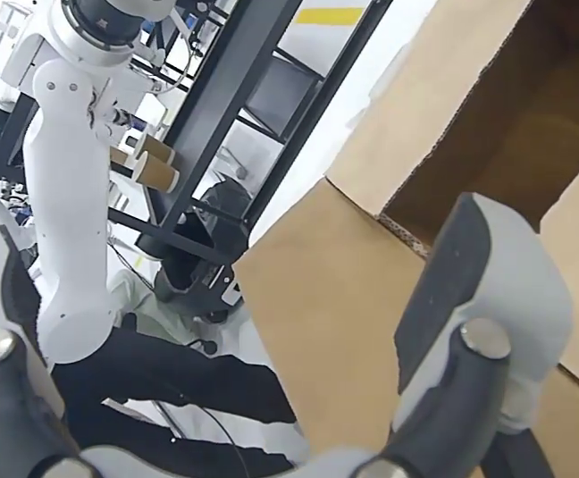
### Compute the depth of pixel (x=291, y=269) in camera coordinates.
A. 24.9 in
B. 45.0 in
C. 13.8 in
C

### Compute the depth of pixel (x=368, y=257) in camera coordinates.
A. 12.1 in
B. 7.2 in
A

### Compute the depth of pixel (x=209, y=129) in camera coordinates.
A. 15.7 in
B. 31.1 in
B

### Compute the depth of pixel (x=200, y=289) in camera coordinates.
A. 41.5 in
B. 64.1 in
B

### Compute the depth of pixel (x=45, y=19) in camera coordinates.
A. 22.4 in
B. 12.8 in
B

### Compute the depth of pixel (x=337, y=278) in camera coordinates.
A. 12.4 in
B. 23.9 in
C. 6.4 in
A

